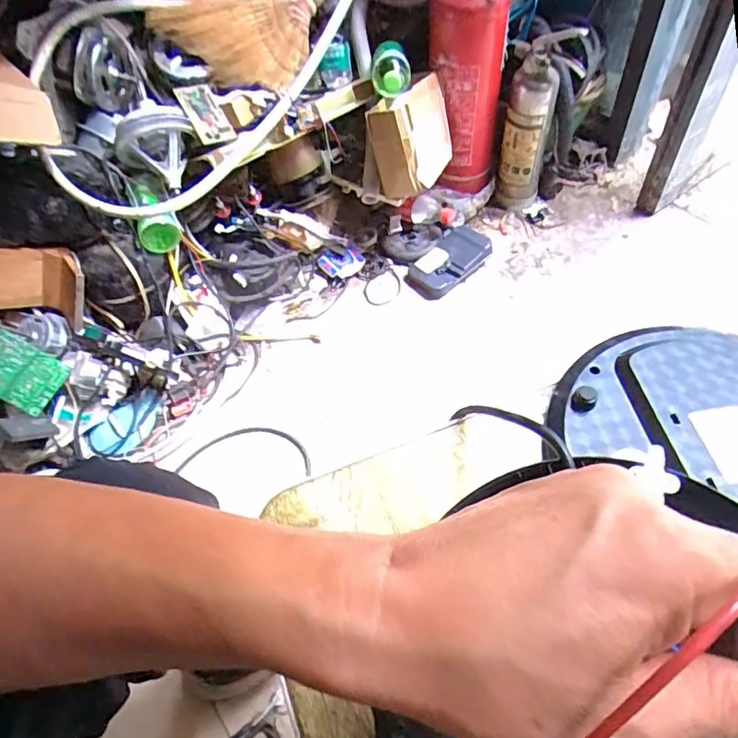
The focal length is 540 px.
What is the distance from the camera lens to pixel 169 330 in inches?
39.58

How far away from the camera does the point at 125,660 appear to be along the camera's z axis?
195 mm

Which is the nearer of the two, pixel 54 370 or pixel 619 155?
pixel 54 370

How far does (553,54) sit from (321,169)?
1.595 ft

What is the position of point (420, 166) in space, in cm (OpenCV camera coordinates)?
(9.5, -37.2, 98.8)

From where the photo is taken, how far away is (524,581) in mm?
148

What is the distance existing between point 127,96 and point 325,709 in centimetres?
99.6

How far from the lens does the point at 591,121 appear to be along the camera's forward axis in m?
1.237

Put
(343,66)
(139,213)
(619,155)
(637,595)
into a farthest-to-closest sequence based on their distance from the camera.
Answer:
(619,155)
(343,66)
(139,213)
(637,595)

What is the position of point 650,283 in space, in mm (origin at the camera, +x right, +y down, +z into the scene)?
(582, -177, 1112)

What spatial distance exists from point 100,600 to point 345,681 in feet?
0.299

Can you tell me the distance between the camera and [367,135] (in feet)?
3.278

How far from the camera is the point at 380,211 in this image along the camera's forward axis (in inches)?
44.59

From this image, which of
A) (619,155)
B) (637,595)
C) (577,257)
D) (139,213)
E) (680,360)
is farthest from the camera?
(619,155)

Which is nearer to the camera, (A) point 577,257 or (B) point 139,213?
(B) point 139,213

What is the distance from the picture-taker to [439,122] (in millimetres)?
1044

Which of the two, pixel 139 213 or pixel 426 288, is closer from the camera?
pixel 139 213

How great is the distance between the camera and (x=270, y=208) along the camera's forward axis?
109.9 cm

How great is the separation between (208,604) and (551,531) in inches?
4.20

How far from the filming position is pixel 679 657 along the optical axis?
12.8 cm

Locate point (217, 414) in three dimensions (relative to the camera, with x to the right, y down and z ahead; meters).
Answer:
(-0.277, 0.084, 0.987)

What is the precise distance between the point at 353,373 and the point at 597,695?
0.939m

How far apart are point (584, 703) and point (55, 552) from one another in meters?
0.181
